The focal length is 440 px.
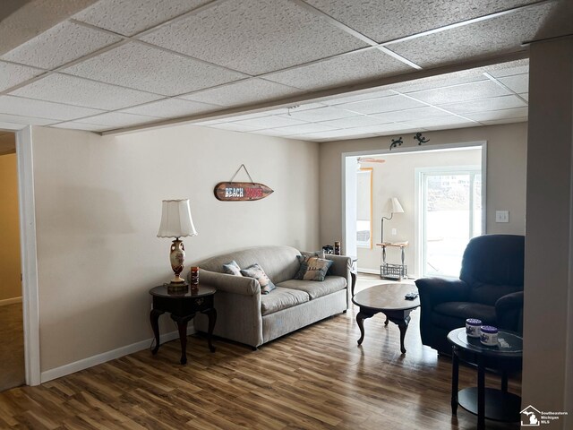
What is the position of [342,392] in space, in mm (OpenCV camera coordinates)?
(432, 1373, 3420)

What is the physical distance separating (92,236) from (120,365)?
3.98ft

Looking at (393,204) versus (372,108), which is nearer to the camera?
(372,108)

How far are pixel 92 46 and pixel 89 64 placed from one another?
0.27m

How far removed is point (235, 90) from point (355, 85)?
706mm

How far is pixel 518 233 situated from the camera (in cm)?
498

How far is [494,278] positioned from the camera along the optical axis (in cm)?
433

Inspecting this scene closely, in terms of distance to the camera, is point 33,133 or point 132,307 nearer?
point 33,133

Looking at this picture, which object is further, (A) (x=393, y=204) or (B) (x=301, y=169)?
(A) (x=393, y=204)

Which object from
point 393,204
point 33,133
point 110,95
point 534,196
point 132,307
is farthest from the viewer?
point 393,204

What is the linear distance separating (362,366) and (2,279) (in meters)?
5.38

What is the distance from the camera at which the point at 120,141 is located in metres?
4.23

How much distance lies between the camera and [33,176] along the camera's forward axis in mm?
3666

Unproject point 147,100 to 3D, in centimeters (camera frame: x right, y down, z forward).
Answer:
(-89, -73, 284)

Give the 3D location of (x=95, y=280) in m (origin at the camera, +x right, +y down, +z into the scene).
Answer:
(-1.76, 0.61, 4.07)

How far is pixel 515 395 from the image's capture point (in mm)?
3178

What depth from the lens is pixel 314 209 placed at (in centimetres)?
668

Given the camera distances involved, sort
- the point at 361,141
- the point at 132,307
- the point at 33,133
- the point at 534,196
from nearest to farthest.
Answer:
the point at 534,196, the point at 33,133, the point at 132,307, the point at 361,141

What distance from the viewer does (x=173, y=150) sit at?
15.3 ft

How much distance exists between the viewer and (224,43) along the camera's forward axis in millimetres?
1825

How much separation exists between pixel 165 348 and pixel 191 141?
2.17m

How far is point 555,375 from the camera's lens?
1.90 meters

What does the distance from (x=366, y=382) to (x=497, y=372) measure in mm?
1141
